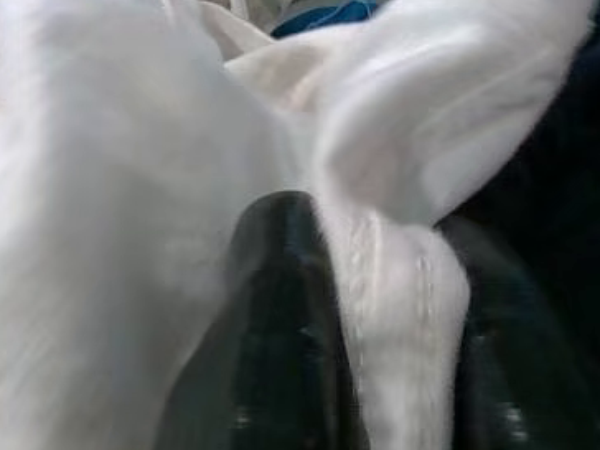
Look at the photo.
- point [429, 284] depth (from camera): 66 millimeters
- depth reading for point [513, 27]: 88 millimeters
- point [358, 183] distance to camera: 79 millimeters
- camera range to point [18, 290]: 73 millimeters
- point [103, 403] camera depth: 70 millimeters
